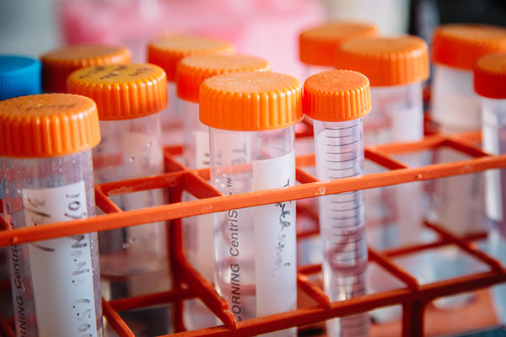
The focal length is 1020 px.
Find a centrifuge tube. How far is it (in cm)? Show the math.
Location: (384, 126)
Edge pixels: (389, 38), (396, 316)
Size in pixels = √((396 - 389)² + (316 - 38)²) = 278 px
Actual size ≈ 10.8 cm
Depth = focal length × actual size / size in pixels = 1020 × 10.8 / 278 = 39.6 cm
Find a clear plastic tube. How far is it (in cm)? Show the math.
Location: (460, 189)
Edge pixels: (452, 67), (457, 305)
Size in pixels = √((457 - 452)² + (305 - 67)²) = 238 px
Actual size ≈ 10.0 cm
Depth = focal length × actual size / size in pixels = 1020 × 10.0 / 238 = 42.9 cm
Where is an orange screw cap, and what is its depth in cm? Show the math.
Location: (250, 101)
Edge pixels: (199, 102), (301, 99)
Size in pixels = √((301 - 199)² + (102 - 99)²) = 102 px
Actual size ≈ 3.3 cm
Depth = focal length × actual size / size in pixels = 1020 × 3.3 / 102 = 33.0 cm
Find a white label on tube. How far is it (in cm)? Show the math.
Location: (275, 238)
Edge pixels: (275, 159), (275, 312)
Size in pixels = 312 - 159 = 153 px
Actual size ≈ 5.1 cm
Depth = focal length × actual size / size in pixels = 1020 × 5.1 / 153 = 34.0 cm
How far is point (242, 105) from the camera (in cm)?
32.0
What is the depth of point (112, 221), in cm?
30.9
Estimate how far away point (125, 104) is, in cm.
34.1
